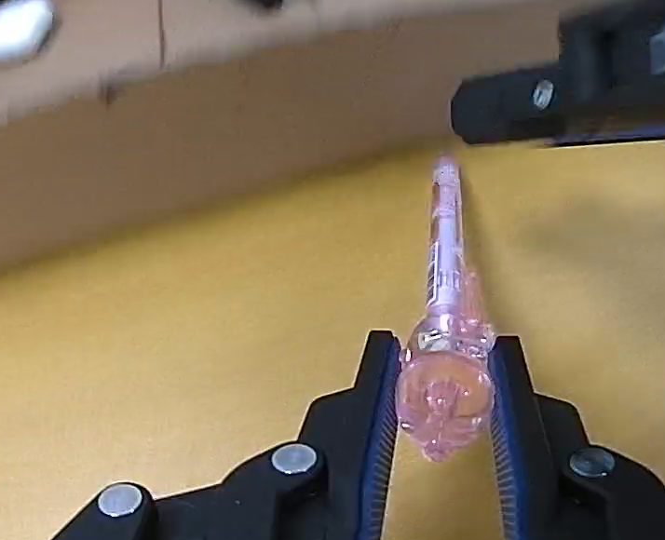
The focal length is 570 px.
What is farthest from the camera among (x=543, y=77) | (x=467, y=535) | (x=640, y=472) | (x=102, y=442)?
(x=102, y=442)

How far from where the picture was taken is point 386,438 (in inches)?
3.72

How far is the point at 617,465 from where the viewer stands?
2.87 inches

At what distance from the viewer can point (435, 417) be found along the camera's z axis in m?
0.119

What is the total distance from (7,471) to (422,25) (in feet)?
0.701

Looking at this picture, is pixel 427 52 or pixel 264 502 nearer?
pixel 264 502

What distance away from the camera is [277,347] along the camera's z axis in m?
0.195

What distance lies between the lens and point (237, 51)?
0.518 ft

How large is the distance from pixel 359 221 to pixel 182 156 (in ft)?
0.237

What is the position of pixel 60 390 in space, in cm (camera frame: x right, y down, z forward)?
(-10.2, 4.6, 19.1)

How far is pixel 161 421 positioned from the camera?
0.183 m

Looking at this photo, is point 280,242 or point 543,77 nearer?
point 543,77

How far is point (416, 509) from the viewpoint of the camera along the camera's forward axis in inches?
6.37

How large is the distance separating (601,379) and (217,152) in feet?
0.505

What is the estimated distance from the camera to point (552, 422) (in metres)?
0.088

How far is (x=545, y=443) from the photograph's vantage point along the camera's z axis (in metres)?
0.083

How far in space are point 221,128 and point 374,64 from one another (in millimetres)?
56

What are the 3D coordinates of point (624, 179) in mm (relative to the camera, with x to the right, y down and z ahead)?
(125, -37, 220)

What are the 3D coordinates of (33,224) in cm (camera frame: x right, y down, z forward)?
(-11.4, -1.3, 19.5)

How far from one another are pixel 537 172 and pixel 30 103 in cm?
19.5

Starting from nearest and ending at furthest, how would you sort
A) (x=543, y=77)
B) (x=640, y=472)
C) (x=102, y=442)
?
(x=640, y=472)
(x=543, y=77)
(x=102, y=442)

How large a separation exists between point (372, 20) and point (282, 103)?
1.63 inches

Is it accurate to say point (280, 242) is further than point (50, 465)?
Yes
